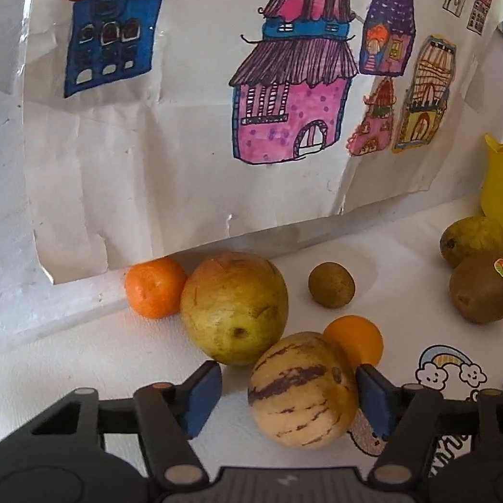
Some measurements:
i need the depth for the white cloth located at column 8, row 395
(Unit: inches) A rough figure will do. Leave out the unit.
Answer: 5
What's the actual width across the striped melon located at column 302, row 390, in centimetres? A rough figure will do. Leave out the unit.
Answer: 4
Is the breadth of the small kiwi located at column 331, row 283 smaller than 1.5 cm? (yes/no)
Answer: No.
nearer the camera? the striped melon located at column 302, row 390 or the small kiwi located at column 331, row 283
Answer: striped melon
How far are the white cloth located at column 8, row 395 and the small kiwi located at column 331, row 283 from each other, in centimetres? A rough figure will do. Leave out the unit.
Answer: 19
